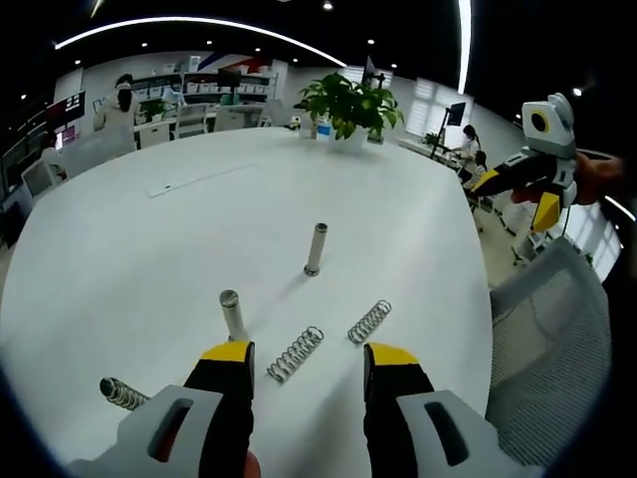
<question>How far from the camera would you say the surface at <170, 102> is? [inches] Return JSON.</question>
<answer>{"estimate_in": 99.1}</answer>
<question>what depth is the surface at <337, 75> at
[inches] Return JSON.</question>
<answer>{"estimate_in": 24.9}</answer>
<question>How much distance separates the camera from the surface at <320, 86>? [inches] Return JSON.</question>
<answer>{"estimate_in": 24.6}</answer>
